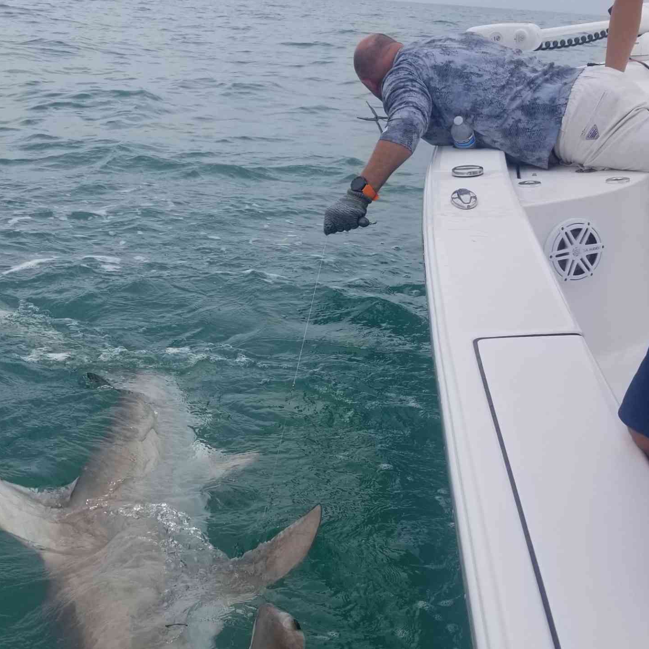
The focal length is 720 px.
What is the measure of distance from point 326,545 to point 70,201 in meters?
5.86

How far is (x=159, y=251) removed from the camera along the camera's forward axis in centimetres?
655

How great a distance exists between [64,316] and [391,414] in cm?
270

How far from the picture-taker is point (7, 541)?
10.9ft

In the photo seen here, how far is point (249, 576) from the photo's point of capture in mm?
2901

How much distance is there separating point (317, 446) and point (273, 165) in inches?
245

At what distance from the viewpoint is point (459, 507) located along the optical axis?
176cm

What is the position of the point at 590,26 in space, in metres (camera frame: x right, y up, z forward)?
(2.58, 2.88, 6.94)

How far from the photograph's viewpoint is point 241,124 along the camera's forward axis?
1187 centimetres

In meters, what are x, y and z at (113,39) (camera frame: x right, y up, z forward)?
(-6.10, 8.26, 20.70)

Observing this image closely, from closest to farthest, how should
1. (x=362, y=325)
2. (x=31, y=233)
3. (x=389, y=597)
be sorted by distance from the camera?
(x=389, y=597) < (x=362, y=325) < (x=31, y=233)

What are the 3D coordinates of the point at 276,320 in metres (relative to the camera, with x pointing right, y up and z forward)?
(-0.36, 0.03, 5.43)

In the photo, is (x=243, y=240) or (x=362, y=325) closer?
(x=362, y=325)

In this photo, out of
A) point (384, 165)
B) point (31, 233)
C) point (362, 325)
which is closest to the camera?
point (384, 165)

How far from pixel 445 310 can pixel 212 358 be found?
2646 mm

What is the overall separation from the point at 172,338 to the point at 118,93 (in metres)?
9.85

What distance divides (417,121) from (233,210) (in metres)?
4.18

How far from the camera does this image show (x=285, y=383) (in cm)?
459

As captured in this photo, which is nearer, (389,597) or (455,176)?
(389,597)

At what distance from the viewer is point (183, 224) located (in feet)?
23.7

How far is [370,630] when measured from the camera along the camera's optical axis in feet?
9.20

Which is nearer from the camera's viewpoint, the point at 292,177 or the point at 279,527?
the point at 279,527

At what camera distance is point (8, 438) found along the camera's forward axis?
13.2 ft
